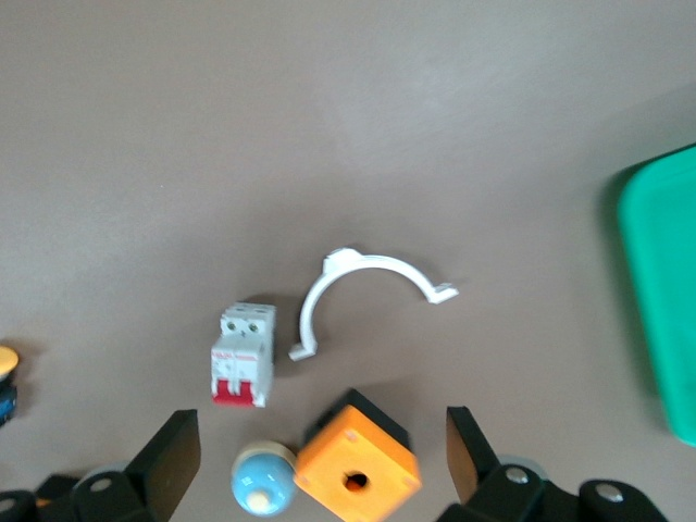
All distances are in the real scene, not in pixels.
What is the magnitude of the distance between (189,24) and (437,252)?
0.266 m

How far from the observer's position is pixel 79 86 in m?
0.333

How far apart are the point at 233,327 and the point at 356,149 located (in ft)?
0.575

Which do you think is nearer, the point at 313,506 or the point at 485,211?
the point at 485,211

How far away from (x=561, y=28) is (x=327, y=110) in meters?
0.186

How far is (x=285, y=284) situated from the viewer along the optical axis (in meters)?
0.370

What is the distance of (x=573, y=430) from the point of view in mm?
399

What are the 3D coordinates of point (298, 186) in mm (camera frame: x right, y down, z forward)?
(-43, -63, 348)

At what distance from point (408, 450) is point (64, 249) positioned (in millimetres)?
351

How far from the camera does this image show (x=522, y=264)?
36.0cm

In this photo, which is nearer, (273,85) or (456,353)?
(273,85)

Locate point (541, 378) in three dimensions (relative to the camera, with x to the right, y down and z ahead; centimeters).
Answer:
(17.6, 10.7, 38.7)

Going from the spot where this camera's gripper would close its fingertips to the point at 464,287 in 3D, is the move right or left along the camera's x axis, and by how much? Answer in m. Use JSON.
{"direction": "right", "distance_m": 0.110}

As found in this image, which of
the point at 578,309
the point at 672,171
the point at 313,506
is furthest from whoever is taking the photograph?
the point at 313,506

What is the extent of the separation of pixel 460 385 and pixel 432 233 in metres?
0.147

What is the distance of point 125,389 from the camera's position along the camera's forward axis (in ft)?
1.315

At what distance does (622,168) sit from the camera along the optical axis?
13.31 inches

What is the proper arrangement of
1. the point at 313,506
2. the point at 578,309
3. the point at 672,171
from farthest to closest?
the point at 313,506 > the point at 578,309 > the point at 672,171

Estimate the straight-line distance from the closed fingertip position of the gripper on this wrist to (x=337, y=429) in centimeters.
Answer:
20.2

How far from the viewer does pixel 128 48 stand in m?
0.325

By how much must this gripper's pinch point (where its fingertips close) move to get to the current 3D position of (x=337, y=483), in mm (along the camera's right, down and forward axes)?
(0, 122, 181)

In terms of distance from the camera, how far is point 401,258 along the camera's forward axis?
362 millimetres

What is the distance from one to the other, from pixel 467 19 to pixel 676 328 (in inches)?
12.53

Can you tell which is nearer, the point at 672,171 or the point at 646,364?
the point at 672,171

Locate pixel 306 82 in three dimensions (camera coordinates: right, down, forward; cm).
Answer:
(-3.5, -14.1, 32.8)

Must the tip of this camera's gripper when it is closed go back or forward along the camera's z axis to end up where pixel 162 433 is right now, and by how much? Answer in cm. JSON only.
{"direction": "back", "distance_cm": 3.4}

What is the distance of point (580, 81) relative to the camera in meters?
0.323
